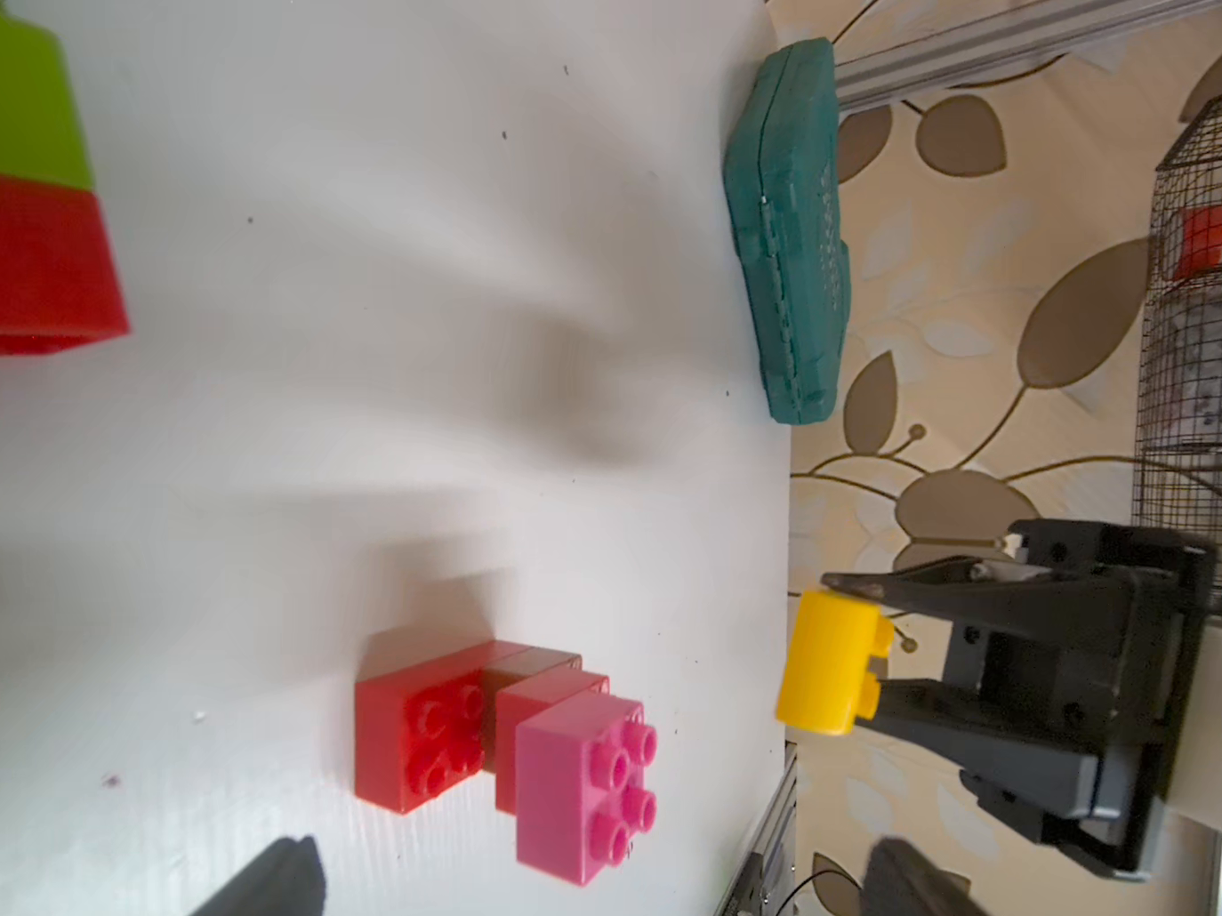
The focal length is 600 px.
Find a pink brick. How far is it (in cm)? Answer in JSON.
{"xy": [586, 746], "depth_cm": 13.4}
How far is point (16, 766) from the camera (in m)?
0.11
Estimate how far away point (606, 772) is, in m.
0.14
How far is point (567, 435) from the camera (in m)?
0.26
